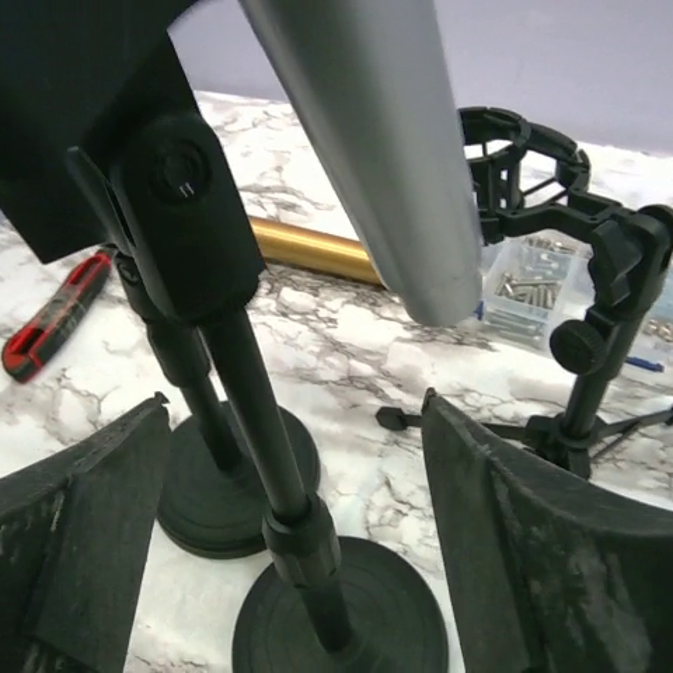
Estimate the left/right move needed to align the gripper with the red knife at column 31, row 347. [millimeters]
Left: 225 millimeters
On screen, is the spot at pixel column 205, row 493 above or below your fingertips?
Below
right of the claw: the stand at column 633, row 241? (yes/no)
Yes
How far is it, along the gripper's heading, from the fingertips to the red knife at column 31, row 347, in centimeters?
20.2 centimeters
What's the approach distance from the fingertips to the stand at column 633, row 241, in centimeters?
6.1 centimeters
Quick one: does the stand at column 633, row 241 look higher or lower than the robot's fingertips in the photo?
Higher
